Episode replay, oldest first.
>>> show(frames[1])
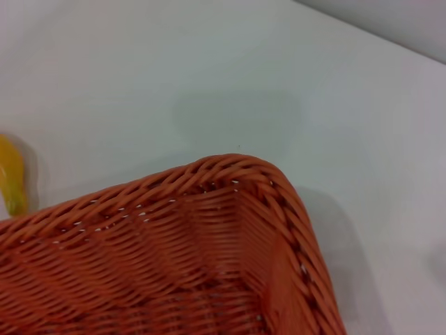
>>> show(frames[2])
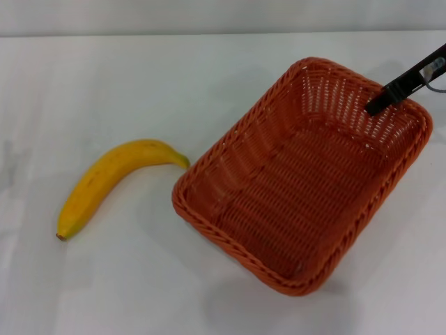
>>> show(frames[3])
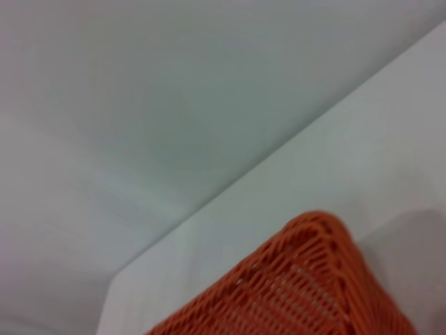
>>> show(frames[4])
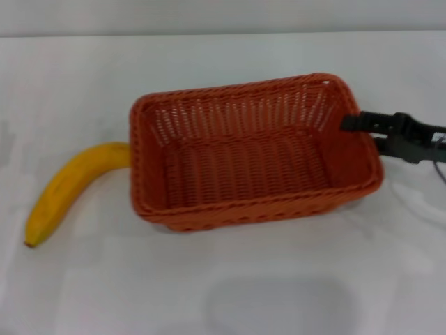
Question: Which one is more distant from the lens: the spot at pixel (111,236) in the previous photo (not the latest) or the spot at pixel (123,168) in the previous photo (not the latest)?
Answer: Probably the spot at pixel (111,236) in the previous photo (not the latest).

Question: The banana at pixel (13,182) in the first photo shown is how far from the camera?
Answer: About 0.323 m from the camera.

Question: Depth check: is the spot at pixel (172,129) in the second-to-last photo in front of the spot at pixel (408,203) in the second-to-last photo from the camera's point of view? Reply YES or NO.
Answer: NO.

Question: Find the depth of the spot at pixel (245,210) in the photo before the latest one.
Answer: Depth: 0.490 m.

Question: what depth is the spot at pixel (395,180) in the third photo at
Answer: Looks like 0.330 m.

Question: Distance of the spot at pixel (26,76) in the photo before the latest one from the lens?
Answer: 0.456 m from the camera.

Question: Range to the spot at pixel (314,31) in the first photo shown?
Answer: Somewhere near 0.370 m.

